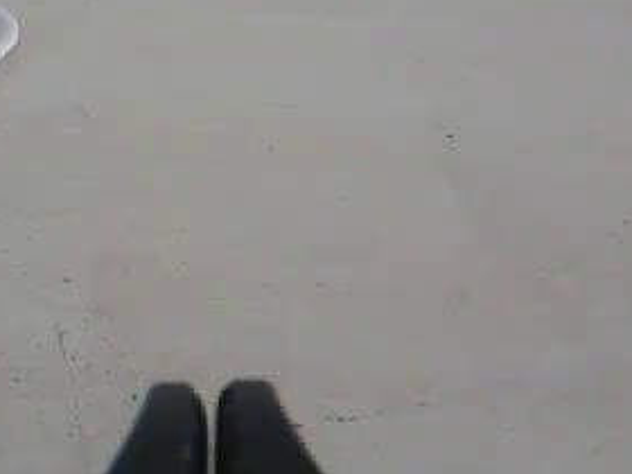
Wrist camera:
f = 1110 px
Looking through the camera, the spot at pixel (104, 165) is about 0.442 m away.
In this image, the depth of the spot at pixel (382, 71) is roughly 0.521 m.
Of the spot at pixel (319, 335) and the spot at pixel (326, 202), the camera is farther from the spot at pixel (326, 202).
